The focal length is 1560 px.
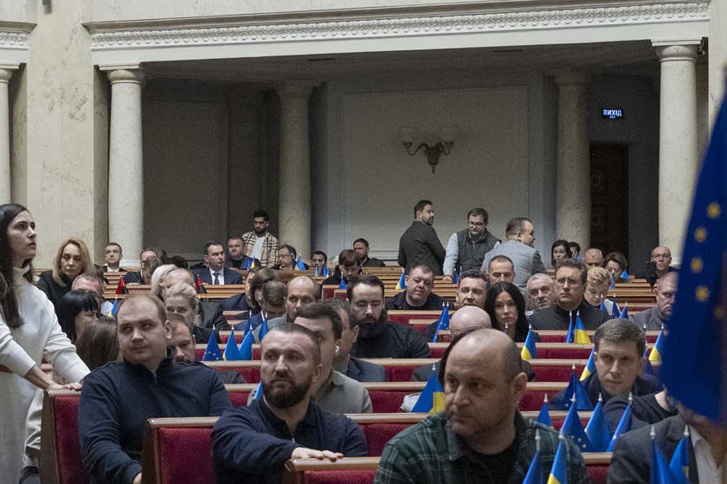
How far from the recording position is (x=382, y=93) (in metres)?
18.3

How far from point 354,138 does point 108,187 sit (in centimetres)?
332

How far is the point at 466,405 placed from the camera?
11.5 feet

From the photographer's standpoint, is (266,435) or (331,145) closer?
(266,435)

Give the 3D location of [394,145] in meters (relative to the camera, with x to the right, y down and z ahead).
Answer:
(0.35, -1.12, 18.27)

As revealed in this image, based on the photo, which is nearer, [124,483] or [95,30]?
[124,483]

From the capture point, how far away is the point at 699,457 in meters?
4.00

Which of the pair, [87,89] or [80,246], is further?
[87,89]

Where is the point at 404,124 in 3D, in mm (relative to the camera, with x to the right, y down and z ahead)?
(465, -1361, 18258)

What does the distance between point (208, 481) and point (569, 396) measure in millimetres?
2103

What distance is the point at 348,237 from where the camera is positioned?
60.1 feet

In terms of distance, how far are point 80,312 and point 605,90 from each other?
12.9m

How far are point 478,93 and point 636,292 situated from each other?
5223mm

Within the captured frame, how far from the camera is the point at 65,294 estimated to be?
746 cm

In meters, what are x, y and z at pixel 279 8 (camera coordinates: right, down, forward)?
(-0.84, -2.33, 15.65)

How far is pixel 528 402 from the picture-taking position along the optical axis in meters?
6.15

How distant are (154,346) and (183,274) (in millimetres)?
2395

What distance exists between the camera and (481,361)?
11.4 ft

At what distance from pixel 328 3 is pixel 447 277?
322cm

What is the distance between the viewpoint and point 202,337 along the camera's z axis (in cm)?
956

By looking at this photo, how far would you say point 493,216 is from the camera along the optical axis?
59.2ft

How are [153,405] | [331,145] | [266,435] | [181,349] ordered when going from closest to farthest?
1. [266,435]
2. [153,405]
3. [181,349]
4. [331,145]

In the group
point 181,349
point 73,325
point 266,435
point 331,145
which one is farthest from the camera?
point 331,145
